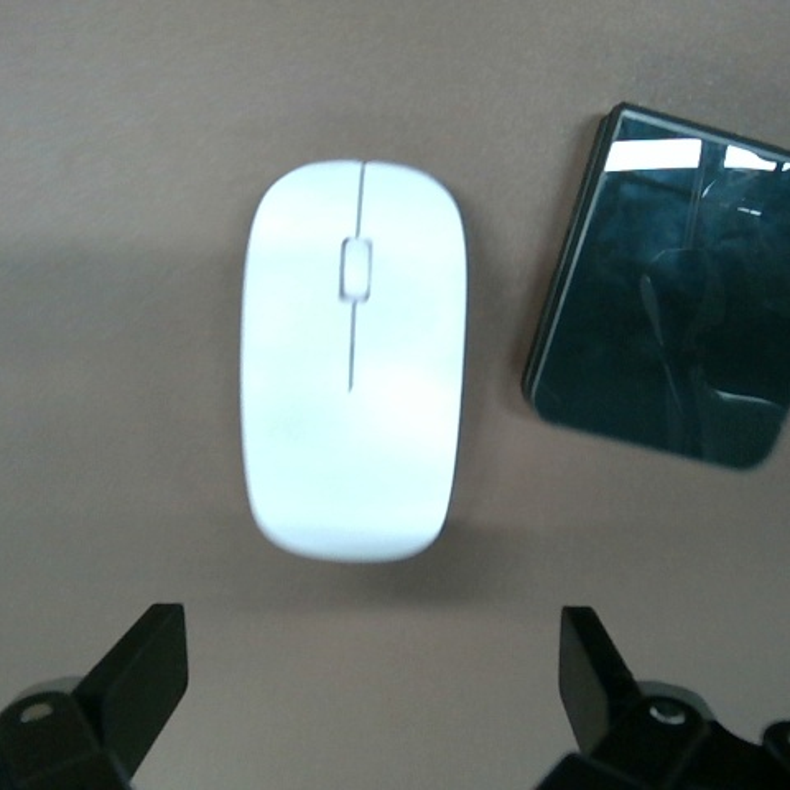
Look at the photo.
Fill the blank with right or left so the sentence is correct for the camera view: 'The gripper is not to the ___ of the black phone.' Right
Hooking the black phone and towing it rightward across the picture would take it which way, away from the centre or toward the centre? Away from the centre
